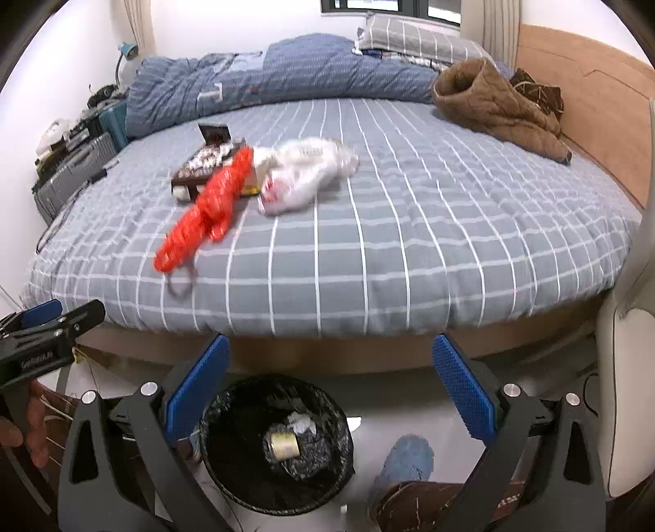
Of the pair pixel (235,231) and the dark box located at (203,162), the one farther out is the dark box located at (203,162).
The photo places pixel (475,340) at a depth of 0.362 metres.
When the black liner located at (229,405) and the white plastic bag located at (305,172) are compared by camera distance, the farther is the black liner.
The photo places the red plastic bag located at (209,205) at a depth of 0.279 metres.
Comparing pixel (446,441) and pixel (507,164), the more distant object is pixel (446,441).
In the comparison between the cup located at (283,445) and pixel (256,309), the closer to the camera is pixel (256,309).
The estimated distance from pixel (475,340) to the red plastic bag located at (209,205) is 0.447 metres.
